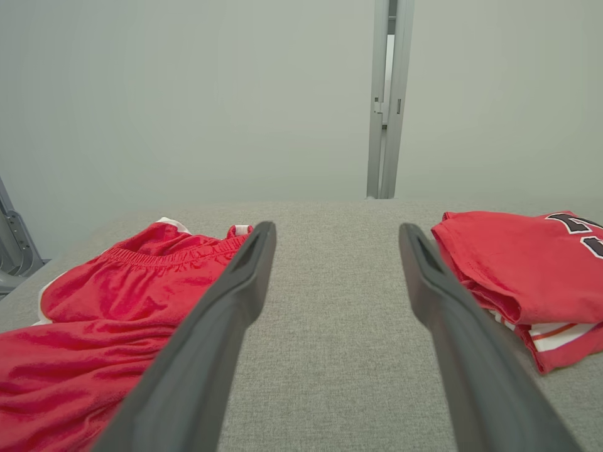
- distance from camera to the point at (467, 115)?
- 28.7 in
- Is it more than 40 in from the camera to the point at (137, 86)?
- no
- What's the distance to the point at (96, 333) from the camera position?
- 9.4 in
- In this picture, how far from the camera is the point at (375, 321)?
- 10.6 in
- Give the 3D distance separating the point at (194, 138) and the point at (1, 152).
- 20.2 in
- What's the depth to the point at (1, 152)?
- 32.3 in
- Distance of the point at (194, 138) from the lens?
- 31.2 in
